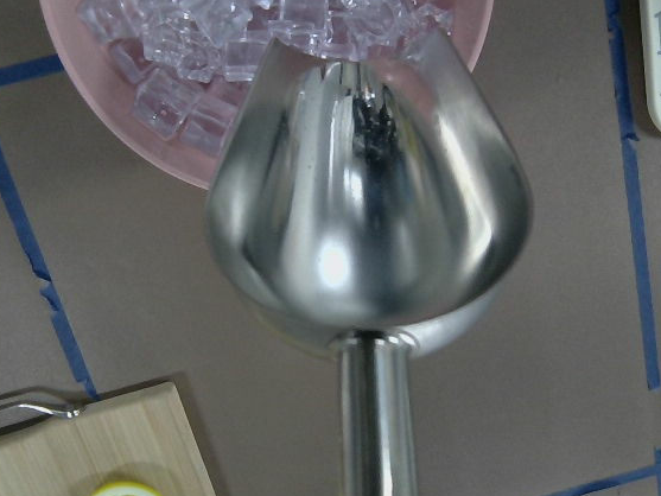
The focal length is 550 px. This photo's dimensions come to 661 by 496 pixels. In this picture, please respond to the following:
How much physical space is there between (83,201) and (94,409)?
14.0 cm

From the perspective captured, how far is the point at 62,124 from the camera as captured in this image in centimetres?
33.6

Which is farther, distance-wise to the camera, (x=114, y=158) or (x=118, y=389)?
(x=118, y=389)

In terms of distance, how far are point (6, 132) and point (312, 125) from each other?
0.940 ft

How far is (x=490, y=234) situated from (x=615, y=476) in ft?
1.334

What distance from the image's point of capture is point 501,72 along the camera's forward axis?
35.5cm

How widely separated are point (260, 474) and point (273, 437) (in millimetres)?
31

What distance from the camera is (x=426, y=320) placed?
0.125 metres

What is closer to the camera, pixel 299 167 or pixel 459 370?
pixel 299 167

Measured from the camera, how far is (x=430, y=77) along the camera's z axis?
0.139m

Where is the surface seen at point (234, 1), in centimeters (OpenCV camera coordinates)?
(-4.7, -12.1, 27.0)

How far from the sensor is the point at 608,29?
35.7 cm

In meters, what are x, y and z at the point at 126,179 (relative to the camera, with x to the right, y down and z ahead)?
(-0.129, -0.043, 0.346)

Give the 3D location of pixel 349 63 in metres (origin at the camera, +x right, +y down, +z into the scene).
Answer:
(0.005, -0.045, 0.135)

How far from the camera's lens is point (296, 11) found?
277mm

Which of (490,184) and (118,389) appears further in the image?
(118,389)

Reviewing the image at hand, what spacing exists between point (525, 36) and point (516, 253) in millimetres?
270

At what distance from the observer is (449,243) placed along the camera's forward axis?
12.1cm

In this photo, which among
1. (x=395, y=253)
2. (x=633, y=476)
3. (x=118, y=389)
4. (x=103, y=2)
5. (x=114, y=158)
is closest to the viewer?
(x=395, y=253)

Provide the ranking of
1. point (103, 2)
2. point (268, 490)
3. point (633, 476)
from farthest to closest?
point (633, 476) > point (268, 490) > point (103, 2)

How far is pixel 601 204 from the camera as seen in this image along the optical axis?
1.258 ft

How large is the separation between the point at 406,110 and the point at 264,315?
0.059 metres

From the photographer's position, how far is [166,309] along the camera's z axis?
368 millimetres
